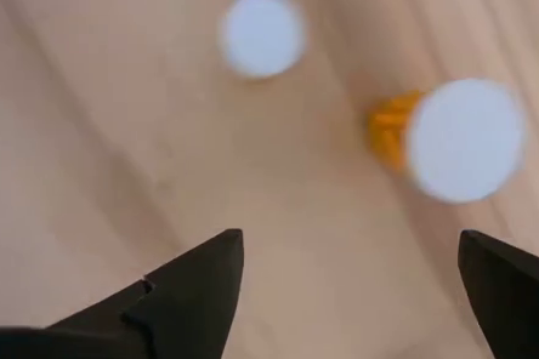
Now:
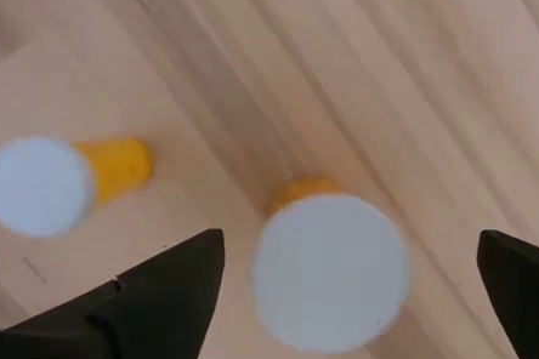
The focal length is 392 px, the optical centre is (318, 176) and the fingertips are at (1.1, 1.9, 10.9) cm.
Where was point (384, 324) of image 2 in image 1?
[496, 183]
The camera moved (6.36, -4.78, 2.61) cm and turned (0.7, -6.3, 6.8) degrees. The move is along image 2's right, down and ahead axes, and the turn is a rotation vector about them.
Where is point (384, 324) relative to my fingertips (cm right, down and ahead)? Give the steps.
Match in image 1: (496, 183)
Lens distortion: small
Without the rotation = (496, 183) rotated by (-0.7, 6.3, -6.8) degrees = (551, 163)
Disparity in x = 551 − 384 = 167 px
Pixels from centre = 551 − 318 = 233 px
Depth = (focal length × move right − pixels from centre × move ahead) / disparity = (392 × 6.36 − 233 × 2.61) / 167 = (2493.12 − 608.13) / 167 = 1884.99 / 167 = 11.3 cm
Right of the camera = (x − centre x) × depth / focal length = (384 − 318) × 11.3 / 392 = 1.9 cm
Down from the camera = (y − centre y) × depth / focal length = (324 − 176) × 11.3 / 392 = 4.3 cm
Offset = (right, down, depth) − fingertips = (1.9, 4.3, 11.3) − (1.1, 1.9, 10.9) = (0.8, 2.4, 0.4) cm
Is that point where the fingertips would close? no
